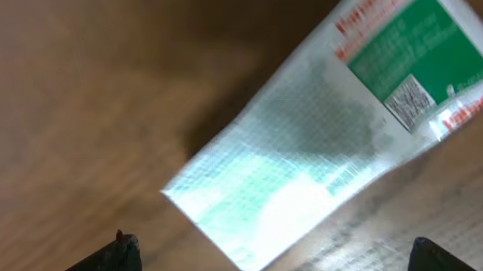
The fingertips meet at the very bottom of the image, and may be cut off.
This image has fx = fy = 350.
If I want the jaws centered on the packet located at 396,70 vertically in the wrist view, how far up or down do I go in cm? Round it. Shift 4 centimetres up to line up.
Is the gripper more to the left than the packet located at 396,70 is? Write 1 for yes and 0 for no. 1
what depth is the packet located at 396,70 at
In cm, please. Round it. It's about 11 centimetres away.
